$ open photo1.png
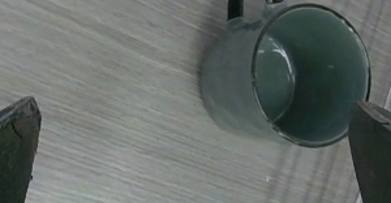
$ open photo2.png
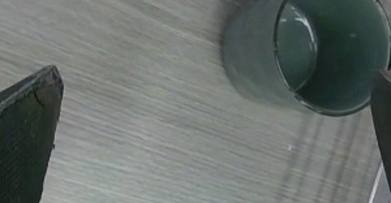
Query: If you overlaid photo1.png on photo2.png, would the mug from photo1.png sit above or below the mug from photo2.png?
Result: below
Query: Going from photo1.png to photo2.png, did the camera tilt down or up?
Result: down
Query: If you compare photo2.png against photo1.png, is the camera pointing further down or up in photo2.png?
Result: down
